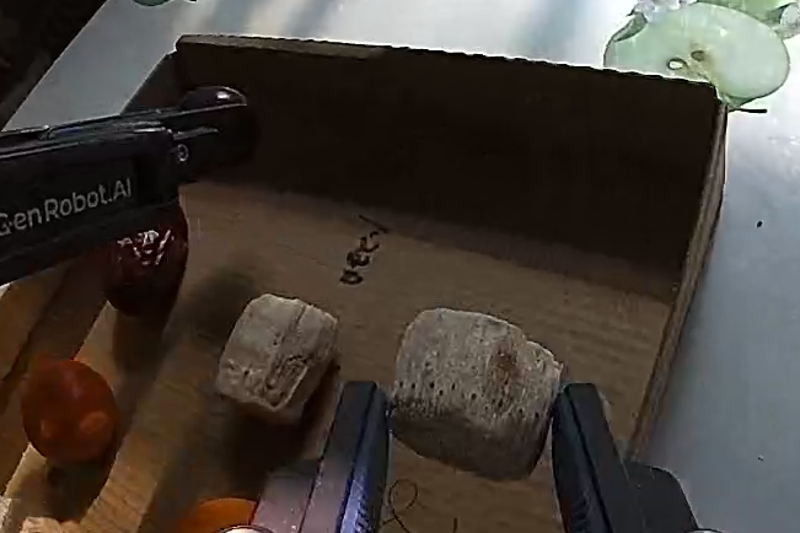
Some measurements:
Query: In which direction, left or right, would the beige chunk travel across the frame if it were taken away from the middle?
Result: left
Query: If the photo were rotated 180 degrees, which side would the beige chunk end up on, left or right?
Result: right
